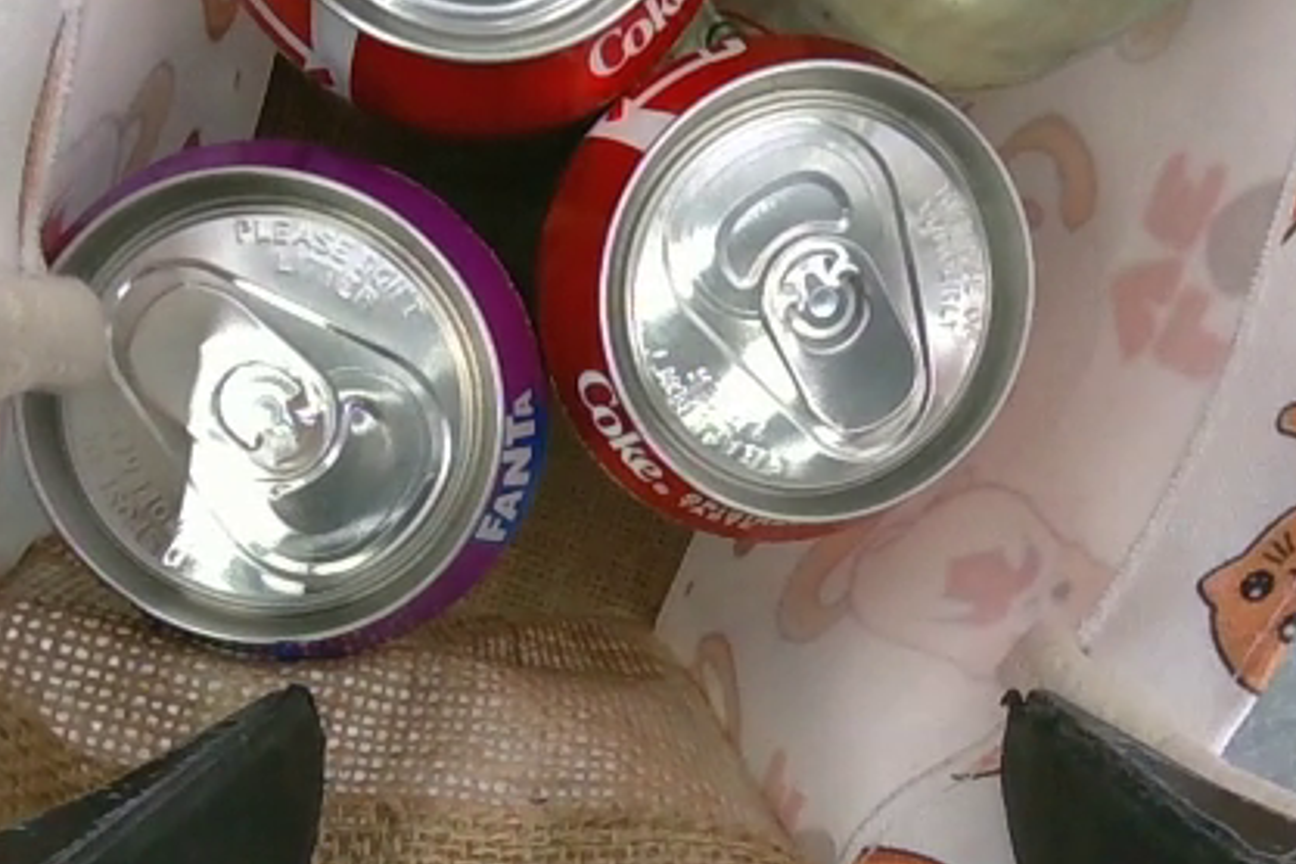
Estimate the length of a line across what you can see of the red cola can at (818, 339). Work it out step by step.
True span: about 5.7 cm
Endpoints: (651, 88), (918, 489)
Span in the image = sqrt((918 - 651)^2 + (489 - 88)^2) = 482 px
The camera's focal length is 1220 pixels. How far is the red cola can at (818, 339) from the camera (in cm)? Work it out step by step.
Depth = focal length * true span / span in the image = 1220 * 5.7 / 482 = 14.4 cm
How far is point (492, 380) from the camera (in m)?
0.14
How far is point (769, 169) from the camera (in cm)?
13.8
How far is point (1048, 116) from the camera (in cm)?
17.1
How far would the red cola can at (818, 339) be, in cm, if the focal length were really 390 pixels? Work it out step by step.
Depth = focal length * true span / span in the image = 390 * 5.7 / 482 = 4.6 cm
